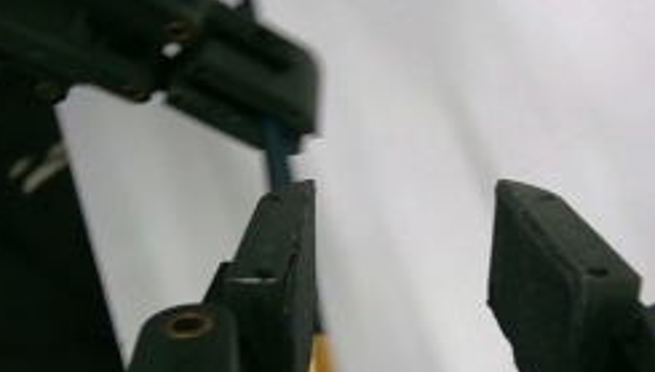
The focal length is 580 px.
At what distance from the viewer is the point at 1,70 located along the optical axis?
0.474ft

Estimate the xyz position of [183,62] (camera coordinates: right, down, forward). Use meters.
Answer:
(-0.036, -0.031, 0.148)

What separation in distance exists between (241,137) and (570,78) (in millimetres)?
145

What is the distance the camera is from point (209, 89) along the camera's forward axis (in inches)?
6.00

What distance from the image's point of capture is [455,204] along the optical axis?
0.765 ft

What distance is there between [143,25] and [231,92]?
0.027 metres

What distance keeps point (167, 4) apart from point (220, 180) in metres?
0.128

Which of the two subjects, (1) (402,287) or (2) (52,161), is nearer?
(1) (402,287)

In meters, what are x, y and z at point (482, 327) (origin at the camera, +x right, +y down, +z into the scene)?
(0.061, 0.055, 0.224)

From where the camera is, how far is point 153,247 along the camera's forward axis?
253 mm

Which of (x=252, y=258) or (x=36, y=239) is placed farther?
(x=36, y=239)

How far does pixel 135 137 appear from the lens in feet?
0.861

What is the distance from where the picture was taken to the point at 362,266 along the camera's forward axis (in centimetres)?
23.6

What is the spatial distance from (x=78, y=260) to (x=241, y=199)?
125 mm

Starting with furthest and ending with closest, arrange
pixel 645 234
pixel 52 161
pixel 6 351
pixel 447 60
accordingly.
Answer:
pixel 52 161 → pixel 6 351 → pixel 447 60 → pixel 645 234

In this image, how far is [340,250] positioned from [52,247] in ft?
0.588

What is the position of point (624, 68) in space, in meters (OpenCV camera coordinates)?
(0.121, -0.048, 0.230)

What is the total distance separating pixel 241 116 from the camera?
0.157 m

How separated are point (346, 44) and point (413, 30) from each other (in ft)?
0.096

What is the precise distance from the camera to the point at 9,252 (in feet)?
1.018

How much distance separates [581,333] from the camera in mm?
68

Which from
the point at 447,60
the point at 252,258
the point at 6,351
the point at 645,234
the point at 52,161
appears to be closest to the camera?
the point at 252,258

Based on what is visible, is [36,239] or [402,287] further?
[36,239]
